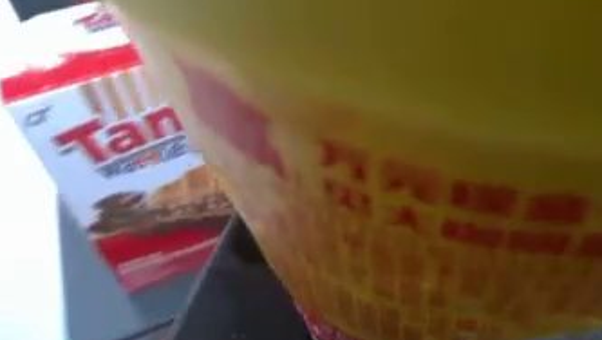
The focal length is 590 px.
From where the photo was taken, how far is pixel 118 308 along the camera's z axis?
0.996ft

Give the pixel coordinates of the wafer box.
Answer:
(112, 167)

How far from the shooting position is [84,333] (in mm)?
298

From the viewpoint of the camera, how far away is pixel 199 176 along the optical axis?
0.27m

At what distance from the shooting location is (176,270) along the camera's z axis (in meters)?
0.31

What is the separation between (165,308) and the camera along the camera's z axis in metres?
0.30

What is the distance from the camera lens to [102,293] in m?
0.31

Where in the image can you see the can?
[499, 152]

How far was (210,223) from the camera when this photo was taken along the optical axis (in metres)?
0.29
